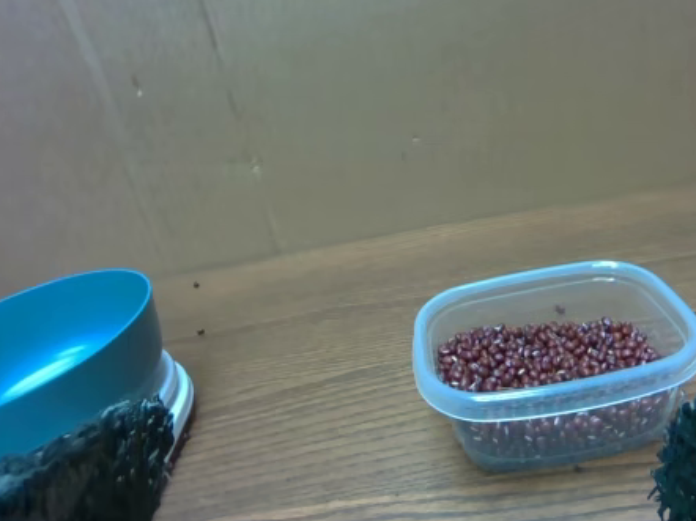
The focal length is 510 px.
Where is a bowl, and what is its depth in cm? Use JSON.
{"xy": [596, 416], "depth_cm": 26.2}
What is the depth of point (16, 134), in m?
0.565
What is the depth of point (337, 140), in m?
0.586
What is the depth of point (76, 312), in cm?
40.6
